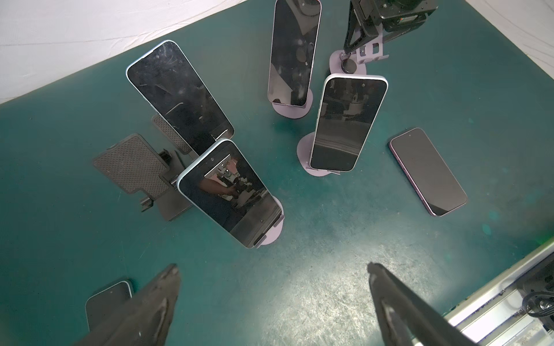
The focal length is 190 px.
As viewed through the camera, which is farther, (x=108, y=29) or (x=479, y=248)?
(x=108, y=29)

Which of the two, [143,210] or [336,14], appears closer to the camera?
[143,210]

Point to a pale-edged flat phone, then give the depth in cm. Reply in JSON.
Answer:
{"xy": [108, 301], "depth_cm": 30.6}

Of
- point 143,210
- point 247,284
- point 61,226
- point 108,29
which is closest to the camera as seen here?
point 143,210

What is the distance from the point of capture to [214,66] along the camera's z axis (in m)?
0.436

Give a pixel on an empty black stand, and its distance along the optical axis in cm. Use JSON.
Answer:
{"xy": [132, 165], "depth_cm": 27.1}

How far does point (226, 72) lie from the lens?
431 millimetres

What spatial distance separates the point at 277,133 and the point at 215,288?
0.910 feet

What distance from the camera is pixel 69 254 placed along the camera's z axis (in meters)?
0.335

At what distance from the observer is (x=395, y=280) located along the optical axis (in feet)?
0.262

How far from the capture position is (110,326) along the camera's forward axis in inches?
2.33

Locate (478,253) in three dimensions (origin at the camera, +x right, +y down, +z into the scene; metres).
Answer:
(0.337, 0.133, 0.317)

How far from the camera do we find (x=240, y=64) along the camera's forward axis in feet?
1.430

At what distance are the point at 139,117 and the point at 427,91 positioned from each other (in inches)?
23.74

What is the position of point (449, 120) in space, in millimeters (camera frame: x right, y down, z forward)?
(351, -85, 383)

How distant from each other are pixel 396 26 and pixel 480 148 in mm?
278

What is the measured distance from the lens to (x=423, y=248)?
32.1 cm

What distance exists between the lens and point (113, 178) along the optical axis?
10.53 inches

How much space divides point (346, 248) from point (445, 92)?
1.208 ft
